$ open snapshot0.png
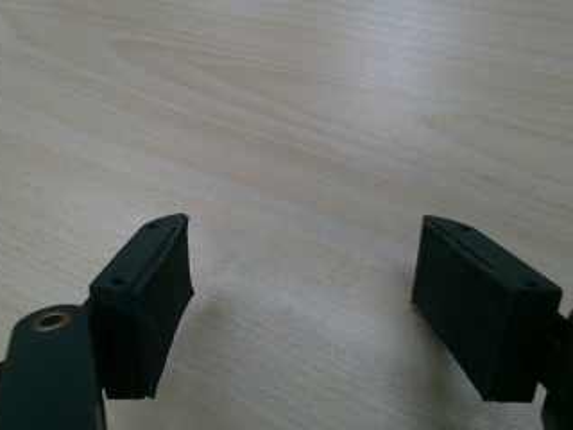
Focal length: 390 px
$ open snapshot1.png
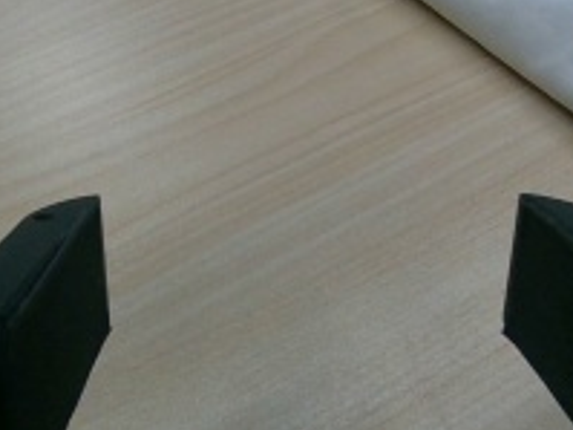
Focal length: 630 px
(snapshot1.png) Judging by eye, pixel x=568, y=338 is 8.6 centimetres from the camera.
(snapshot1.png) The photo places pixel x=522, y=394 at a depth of 13.4 centimetres.
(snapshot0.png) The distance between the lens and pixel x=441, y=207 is 12.9 centimetres.
